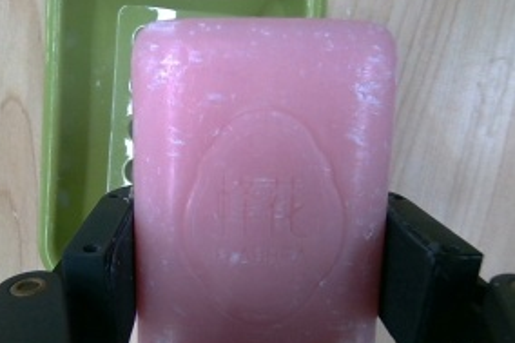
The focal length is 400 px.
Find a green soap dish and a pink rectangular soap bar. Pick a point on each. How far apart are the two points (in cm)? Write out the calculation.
Green soap dish: pixel (97, 19), depth: about 14.9 cm
Pink rectangular soap bar: pixel (265, 93), depth: about 6.6 cm
Difference in the image plane: about 7.4 cm
Depth difference = 14.9 - 6.6 = 8.3 cm
Distance = sqrt(difference in the image plane^2 + depth difference^2) = sqrt(7.4^2 + 8.3^2) = 11.1 cm
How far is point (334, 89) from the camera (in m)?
0.067
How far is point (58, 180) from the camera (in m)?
0.145
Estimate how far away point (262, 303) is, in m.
0.073
